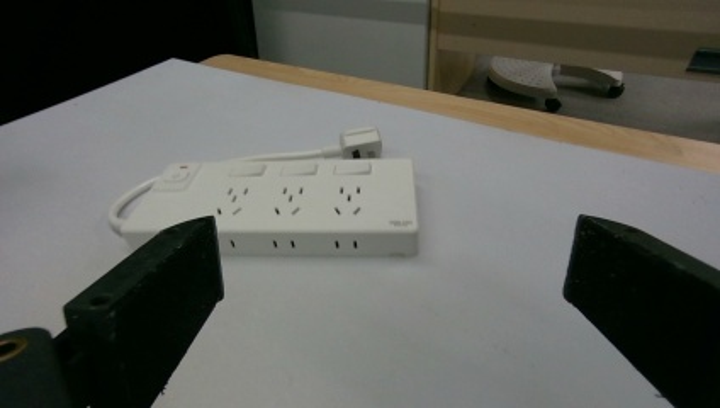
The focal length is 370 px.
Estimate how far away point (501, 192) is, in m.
0.303
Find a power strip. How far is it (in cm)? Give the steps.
Pixel: (306, 208)
Opposite edges: (136, 207), (415, 207)
Size in pixels = 415 - 136 = 279 px
True size: about 20.9 cm
Distance from the camera = focal length * true size / size in pixels = 370 * 20.9 / 279 = 27.7 cm
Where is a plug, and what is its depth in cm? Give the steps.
Pixel: (360, 141)
Opposite edges: (340, 142), (381, 142)
Size in pixels = 381 - 340 = 41 px
True size: about 3.5 cm
Distance from the camera = focal length * true size / size in pixels = 370 * 3.5 / 41 = 31.6 cm
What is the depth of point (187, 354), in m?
0.210
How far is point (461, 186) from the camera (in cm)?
31.3
